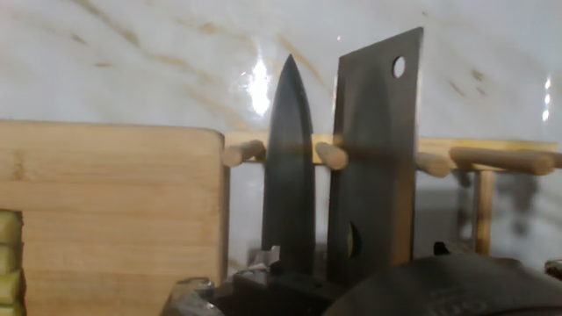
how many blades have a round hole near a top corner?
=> just one blade has a round hole near its top corner.
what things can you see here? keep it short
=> wooden board, pointed knife, cleaver, wooden rack with pegs, dark gripper
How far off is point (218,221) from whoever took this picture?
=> 25.9 centimetres
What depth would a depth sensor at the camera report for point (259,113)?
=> 27.4 centimetres
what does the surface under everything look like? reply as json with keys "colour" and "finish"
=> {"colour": "white with tan marks", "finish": "shiny"}
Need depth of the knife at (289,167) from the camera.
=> 23.9 centimetres
